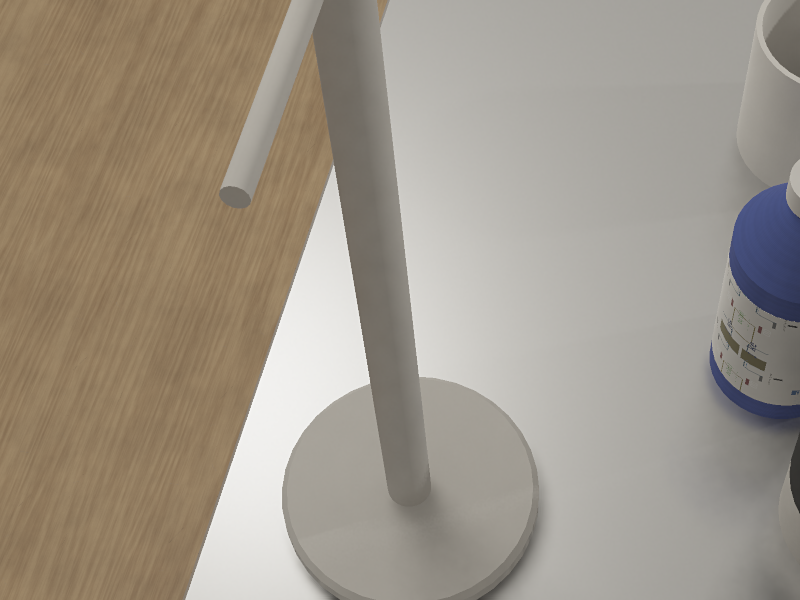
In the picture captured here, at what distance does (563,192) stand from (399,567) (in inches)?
9.72

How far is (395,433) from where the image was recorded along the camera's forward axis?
0.73 metres

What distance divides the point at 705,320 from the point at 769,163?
99 millimetres

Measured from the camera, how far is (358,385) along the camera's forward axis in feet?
2.81

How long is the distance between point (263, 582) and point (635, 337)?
23.4cm

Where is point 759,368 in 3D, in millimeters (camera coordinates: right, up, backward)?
(176, -34, -795)

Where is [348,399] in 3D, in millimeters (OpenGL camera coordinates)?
(-27, -51, -836)

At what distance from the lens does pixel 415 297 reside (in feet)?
2.90

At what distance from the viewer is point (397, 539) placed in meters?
0.79

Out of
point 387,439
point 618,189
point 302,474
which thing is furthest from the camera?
point 618,189

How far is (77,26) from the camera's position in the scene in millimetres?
1946

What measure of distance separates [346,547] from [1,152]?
1179 millimetres

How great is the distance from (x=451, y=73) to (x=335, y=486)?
281 mm

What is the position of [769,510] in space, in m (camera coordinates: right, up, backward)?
(0.183, -0.104, -0.804)

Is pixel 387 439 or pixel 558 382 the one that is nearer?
pixel 387 439

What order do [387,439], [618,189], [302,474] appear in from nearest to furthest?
[387,439] < [302,474] < [618,189]

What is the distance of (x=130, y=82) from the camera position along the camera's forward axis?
74.59 inches

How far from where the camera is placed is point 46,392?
1682 mm

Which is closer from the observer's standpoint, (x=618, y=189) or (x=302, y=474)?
(x=302, y=474)

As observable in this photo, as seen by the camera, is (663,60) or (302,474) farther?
(663,60)

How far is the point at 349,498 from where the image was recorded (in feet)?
2.65

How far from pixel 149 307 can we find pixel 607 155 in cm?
89.6

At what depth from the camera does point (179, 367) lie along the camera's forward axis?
1.69m
